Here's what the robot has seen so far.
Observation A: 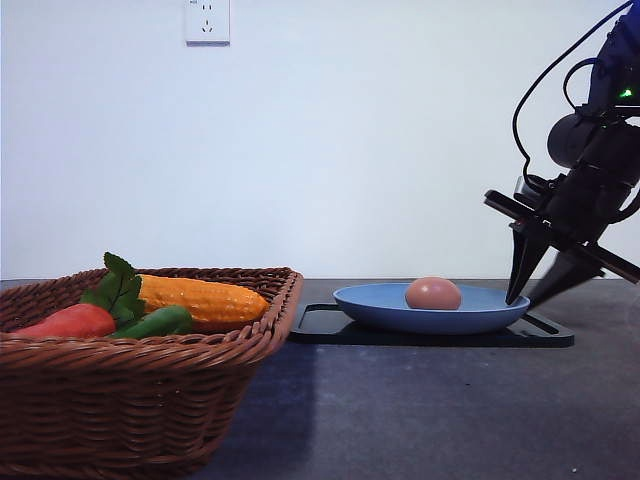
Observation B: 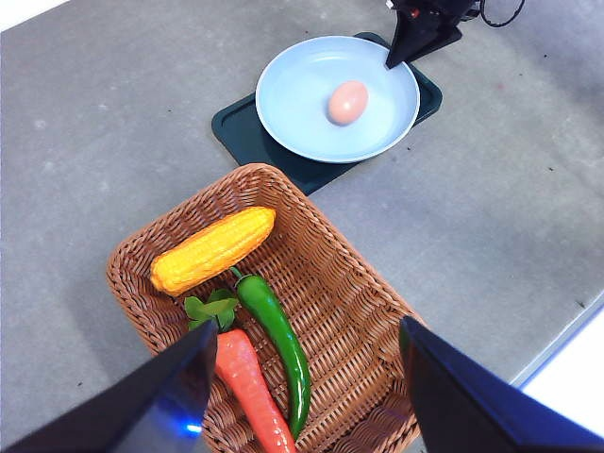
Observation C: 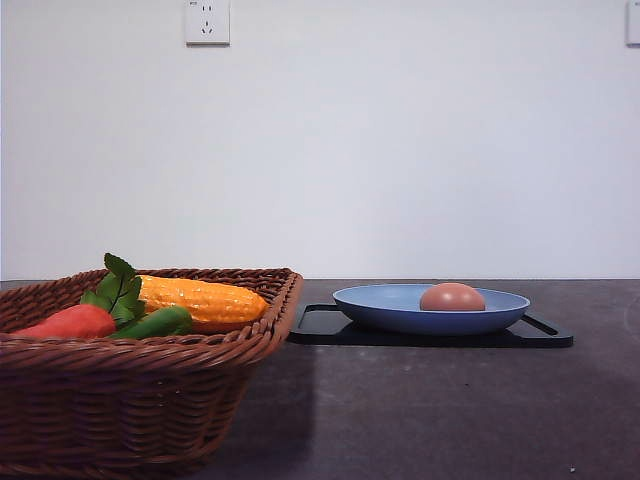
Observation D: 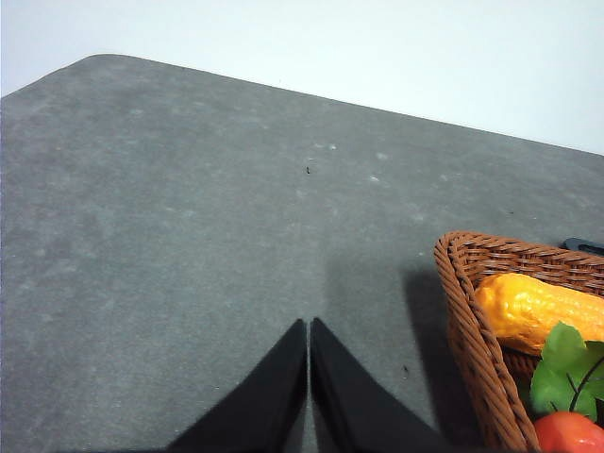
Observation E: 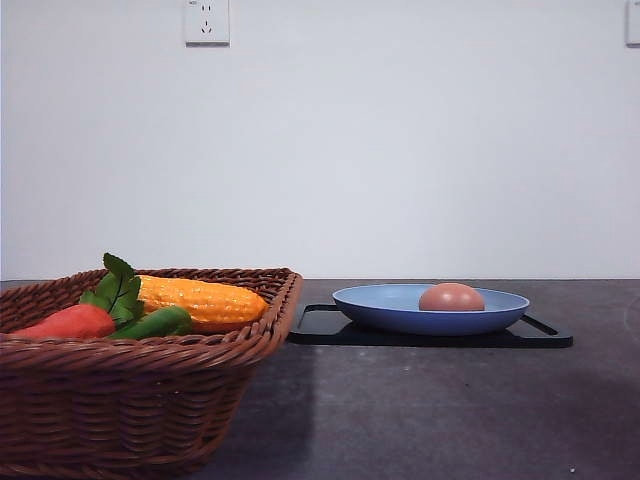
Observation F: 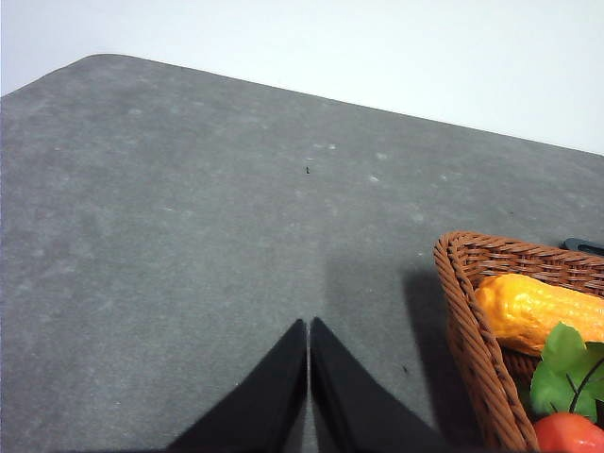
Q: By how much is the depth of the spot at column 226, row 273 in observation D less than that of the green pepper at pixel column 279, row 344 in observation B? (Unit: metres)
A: 0.075 m
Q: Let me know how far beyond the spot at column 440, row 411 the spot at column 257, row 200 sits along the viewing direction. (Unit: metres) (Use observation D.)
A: roughly 0.156 m
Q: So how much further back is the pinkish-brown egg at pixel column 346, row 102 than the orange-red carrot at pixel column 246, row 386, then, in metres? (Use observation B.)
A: roughly 0.159 m
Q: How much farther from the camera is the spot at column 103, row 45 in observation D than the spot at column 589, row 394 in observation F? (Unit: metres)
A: 0.474 m
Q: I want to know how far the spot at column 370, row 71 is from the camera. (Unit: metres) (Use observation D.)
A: roughly 0.708 m
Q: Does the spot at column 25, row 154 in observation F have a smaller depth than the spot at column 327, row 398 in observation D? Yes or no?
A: no
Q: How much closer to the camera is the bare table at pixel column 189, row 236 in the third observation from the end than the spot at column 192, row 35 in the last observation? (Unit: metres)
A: 0.337 m
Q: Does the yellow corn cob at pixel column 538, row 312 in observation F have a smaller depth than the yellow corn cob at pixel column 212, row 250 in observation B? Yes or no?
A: yes
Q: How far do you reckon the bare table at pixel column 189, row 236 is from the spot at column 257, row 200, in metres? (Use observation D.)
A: roughly 0.087 m
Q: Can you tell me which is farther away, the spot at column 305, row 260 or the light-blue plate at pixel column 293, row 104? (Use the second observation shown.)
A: the light-blue plate at pixel column 293, row 104
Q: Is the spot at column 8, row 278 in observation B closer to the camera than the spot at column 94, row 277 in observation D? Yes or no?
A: no
